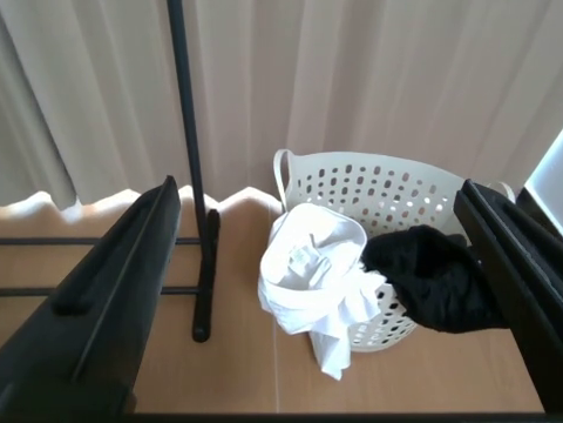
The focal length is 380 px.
Estimate the extra distance from the camera to point [182, 256] compared with point [404, 243]. Use cm.
Answer:
36.1 centimetres
Estimate the extra distance from the camera to point [7, 326] compared with point [327, 249]. Use cm.
Answer:
22.8 centimetres
What's the spatial distance between point [7, 326] and point [327, 249]? Use cm.
Answer:
76.7 centimetres
Find the distance between point [307, 178] and the camera. Use cm.
Answer:
88.6 centimetres
Find the depth of point [507, 362]. Use cm.
Answer:
89.8 centimetres
Report the depth value at point [385, 51]. Use cm.
Answer:
88.7 centimetres
